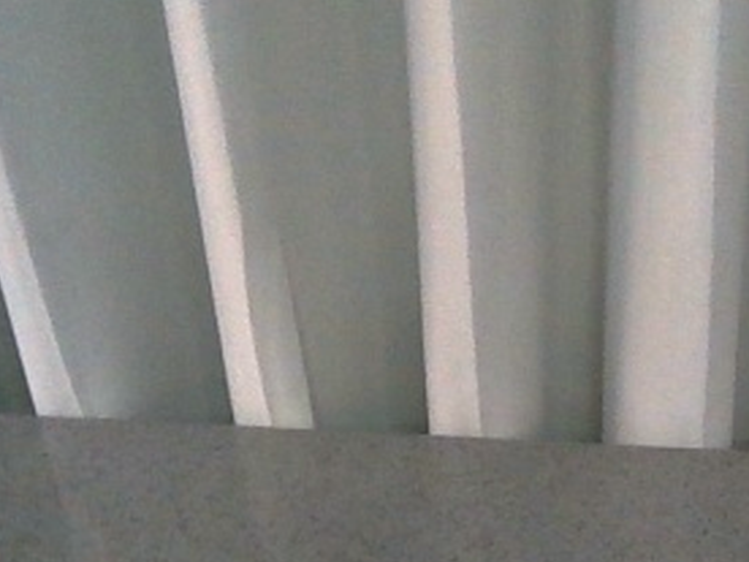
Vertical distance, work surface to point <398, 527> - 0 mm.
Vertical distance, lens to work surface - 330 mm.
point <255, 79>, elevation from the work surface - 219 mm.
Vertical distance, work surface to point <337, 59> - 225 mm.
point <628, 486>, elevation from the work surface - 0 mm.
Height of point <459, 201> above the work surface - 156 mm.
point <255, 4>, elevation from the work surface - 256 mm.
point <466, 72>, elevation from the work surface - 225 mm.
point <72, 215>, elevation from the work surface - 138 mm.
